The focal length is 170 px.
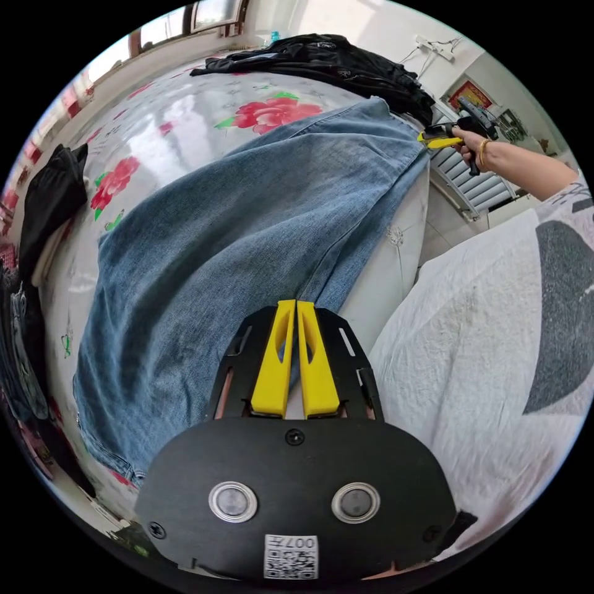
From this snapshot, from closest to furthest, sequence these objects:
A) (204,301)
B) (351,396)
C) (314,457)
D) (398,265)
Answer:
1. (314,457)
2. (351,396)
3. (204,301)
4. (398,265)

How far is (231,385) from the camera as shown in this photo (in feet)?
0.217

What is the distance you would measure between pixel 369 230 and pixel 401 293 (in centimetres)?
8.3

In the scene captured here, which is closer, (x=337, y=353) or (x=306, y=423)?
(x=306, y=423)

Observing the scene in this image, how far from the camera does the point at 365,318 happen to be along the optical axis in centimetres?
17.5

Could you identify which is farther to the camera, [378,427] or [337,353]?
[337,353]

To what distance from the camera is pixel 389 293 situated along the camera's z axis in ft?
0.598

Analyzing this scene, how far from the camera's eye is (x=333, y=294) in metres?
0.171

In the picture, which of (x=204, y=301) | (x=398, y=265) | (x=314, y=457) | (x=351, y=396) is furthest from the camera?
(x=398, y=265)

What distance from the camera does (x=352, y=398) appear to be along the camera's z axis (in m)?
0.064

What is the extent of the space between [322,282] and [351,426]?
0.139m

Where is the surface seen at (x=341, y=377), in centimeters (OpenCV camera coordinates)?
(1.9, 3.3, 7.2)

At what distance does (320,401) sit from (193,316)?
0.438ft

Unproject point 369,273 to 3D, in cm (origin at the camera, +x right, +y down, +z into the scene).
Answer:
(7.8, -3.2, 18.1)

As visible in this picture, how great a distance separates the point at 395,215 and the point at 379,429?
0.786 ft

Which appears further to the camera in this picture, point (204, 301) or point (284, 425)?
point (204, 301)

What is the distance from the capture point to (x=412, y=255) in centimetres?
19.5

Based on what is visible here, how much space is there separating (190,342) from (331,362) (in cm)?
13.3

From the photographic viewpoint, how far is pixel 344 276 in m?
0.172

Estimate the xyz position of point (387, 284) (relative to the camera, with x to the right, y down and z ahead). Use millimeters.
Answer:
(100, -21, 183)

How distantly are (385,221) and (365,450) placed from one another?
22.3 cm

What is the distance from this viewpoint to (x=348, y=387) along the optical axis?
0.223 feet

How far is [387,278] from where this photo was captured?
184mm
